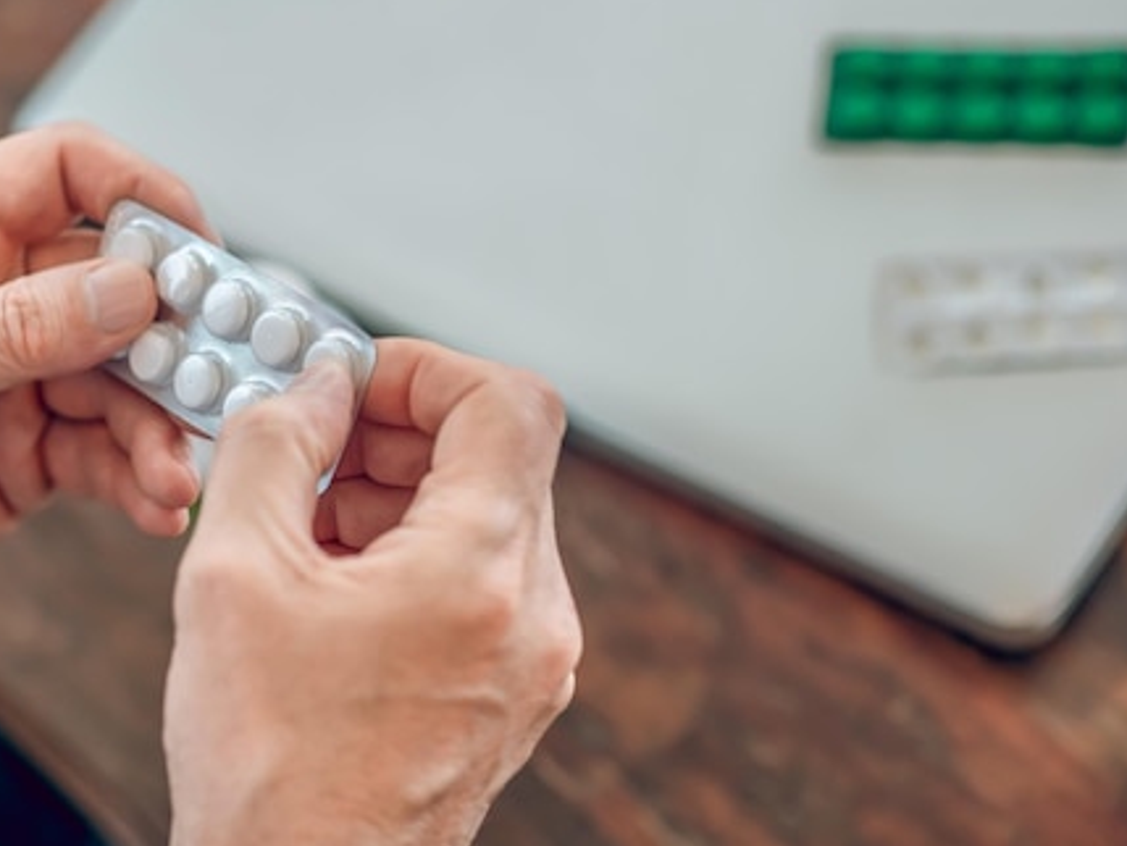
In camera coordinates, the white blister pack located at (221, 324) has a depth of 0.67 metres.
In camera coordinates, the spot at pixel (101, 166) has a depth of 0.73 metres.
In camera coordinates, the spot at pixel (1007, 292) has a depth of 0.82 metres.
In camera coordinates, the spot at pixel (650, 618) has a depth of 0.82 metres.
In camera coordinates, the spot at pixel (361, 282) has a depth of 0.86 metres.
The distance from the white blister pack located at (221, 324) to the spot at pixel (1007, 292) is 0.28 metres.
